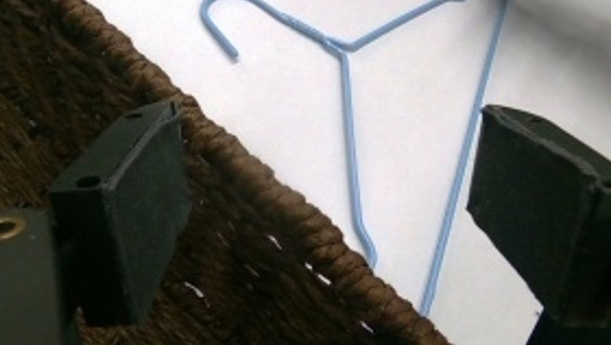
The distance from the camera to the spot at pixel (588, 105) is 0.377 metres.
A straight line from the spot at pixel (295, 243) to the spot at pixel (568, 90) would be 0.348 metres long.
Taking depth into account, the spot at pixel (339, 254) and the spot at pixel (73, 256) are 0.059 metres apart.
